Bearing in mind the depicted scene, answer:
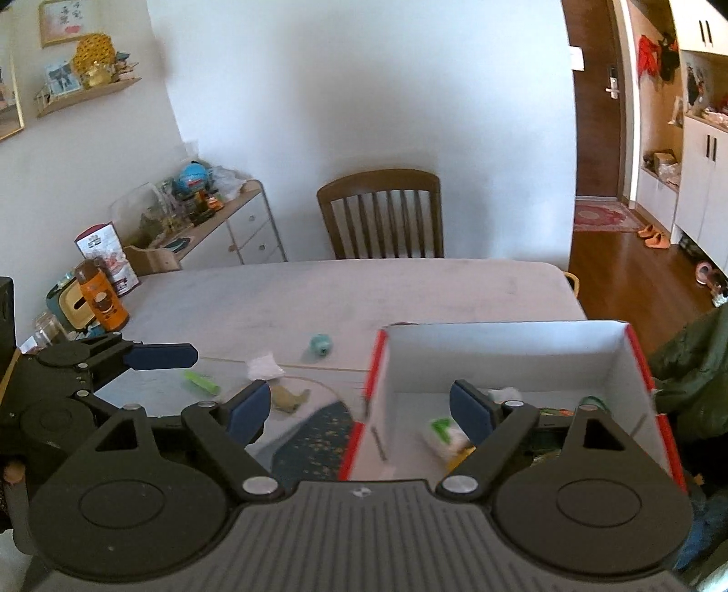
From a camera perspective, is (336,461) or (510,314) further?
(510,314)

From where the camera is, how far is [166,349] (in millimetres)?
215

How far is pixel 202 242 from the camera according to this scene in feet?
3.352

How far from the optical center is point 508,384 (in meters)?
0.370

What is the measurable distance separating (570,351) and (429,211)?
3.034 ft

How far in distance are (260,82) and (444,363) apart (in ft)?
4.168

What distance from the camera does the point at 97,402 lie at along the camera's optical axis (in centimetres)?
12.5

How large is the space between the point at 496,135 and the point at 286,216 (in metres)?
0.938

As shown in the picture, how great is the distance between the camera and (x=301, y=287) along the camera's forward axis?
2.205 feet

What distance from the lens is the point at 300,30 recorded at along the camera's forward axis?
0.933m

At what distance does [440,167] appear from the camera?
1179mm

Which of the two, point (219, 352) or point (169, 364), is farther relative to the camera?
point (219, 352)

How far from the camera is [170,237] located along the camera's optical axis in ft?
3.588

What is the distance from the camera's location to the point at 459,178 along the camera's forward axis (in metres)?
1.187

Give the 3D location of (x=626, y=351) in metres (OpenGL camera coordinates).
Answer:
(0.281, -0.051, -0.279)

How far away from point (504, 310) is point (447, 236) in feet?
2.955

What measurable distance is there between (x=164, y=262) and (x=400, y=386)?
33.77 inches

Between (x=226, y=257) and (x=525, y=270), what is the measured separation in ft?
3.211

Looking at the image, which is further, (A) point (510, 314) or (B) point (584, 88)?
(B) point (584, 88)

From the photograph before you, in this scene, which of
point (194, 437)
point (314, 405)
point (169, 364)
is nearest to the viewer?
point (194, 437)

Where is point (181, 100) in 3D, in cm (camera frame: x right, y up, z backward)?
(-80.1, 90.6, -116.1)

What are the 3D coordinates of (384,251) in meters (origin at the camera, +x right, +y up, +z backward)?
(0.090, 0.208, -1.325)

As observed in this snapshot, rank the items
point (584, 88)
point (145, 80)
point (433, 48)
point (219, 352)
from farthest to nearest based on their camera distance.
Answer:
point (584, 88) > point (145, 80) > point (433, 48) > point (219, 352)
